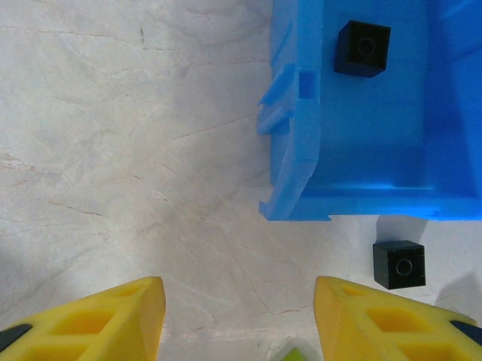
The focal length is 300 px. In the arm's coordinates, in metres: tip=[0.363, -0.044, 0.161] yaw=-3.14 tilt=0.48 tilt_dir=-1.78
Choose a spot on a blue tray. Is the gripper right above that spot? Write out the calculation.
Blue tray: pixel (387, 143)
Where the gripper would land: (218, 228)
Error right in the picture ≈ 0.137 m
Error up in the picture ≈ 0.068 m
Picture right, in the arm's axes = (cos(yaw), sin(yaw)) = (cos(-3.14), sin(-3.14)) = (-1.000, -0.002)
Picture up, in the arm's axes = (-sin(yaw), cos(yaw)) = (0.002, -1.000)
Move = error right × picture right + error up × picture up = 0.137 × (-1.000, -0.002) + 0.068 × (0.002, -1.000) = (-0.137, -0.068) m
Goal = tip + move = (0.363, -0.044) + (-0.137, -0.068) = (0.226, -0.112) m
Length of the move = √((-0.137)² + (-0.068)²) = 0.153 m
Lined up (within 0.02 m)? 0.153 ≥ 0.02, so no
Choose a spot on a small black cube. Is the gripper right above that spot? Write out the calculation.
Small black cube: pixel (399, 259)
Where the gripper would land: (218, 228)
Error right in the picture ≈ 0.138 m
Error up in the picture ≈ -0.024 m
Picture right, in the arm's axes = (cos(yaw), sin(yaw)) = (cos(-3.14), sin(-3.14)) = (-1.000, -0.002)
Picture up, in the arm's axes = (-sin(yaw), cos(yaw)) = (0.002, -1.000)
Move = error right × picture right + error up × picture up = 0.138 × (-1.000, -0.002) + (-0.024) × (0.002, -1.000) = (-0.138, 0.024) m
Goal = tip + move = (0.363, -0.044) + (-0.138, 0.024) = (0.225, -0.020) m
Length of the move = √((-0.138)² + 0.024²) = 0.140 m
Lined up (within 0.02 m)? 0.140 ≥ 0.02, so no
